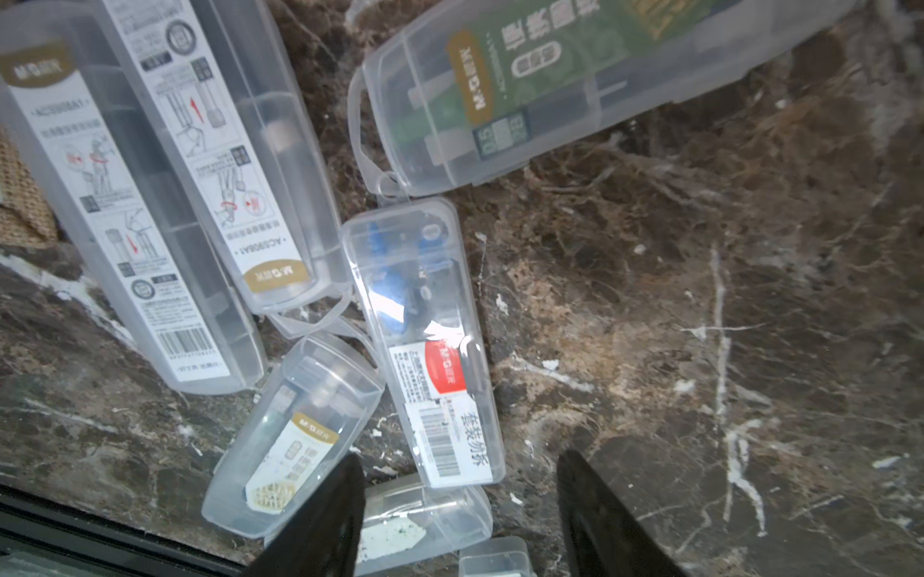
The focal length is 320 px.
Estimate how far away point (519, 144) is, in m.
0.10
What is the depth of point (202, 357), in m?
0.13
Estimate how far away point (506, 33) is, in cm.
8.8
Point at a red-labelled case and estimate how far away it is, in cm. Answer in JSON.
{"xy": [429, 359], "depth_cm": 12.8}
